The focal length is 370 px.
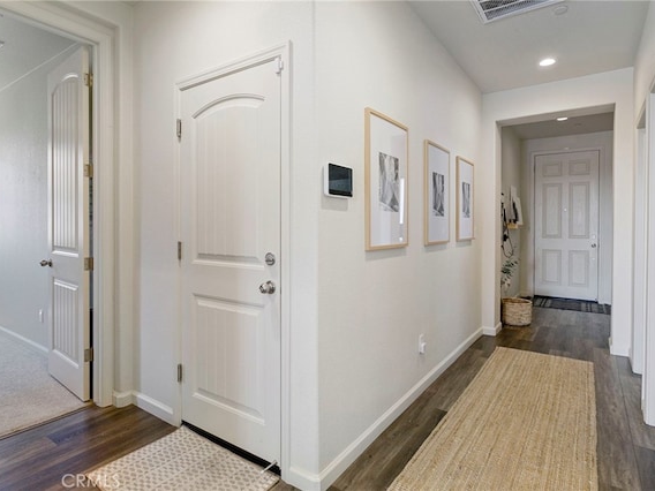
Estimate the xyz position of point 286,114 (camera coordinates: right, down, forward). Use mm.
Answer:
(-189, -610, 1749)

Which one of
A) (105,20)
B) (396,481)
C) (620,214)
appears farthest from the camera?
(620,214)

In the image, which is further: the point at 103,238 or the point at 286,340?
the point at 103,238

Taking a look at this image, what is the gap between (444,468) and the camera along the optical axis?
1.85 meters

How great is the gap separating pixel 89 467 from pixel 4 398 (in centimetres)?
128

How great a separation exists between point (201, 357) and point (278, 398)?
610 millimetres

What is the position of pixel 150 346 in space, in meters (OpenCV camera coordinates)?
(-1.15, 0.66, 2.47)

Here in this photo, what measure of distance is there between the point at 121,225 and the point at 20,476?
1.44 m

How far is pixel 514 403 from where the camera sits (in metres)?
2.52

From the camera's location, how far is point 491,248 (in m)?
4.13

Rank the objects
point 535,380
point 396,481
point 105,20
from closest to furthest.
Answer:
point 396,481, point 105,20, point 535,380

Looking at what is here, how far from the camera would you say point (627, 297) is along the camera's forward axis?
346cm

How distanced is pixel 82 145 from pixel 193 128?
0.94 meters

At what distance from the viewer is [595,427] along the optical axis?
7.28ft

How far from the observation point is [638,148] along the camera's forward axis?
114 inches

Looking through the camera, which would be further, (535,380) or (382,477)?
(535,380)

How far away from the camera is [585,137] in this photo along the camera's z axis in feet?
19.1

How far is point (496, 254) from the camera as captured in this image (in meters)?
4.20

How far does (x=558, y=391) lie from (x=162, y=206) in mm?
3055

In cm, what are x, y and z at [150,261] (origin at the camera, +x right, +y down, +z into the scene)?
(-115, 10, 247)

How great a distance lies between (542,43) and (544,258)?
4270 millimetres

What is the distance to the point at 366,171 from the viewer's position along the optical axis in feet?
6.60

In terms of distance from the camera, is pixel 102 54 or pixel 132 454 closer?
pixel 132 454
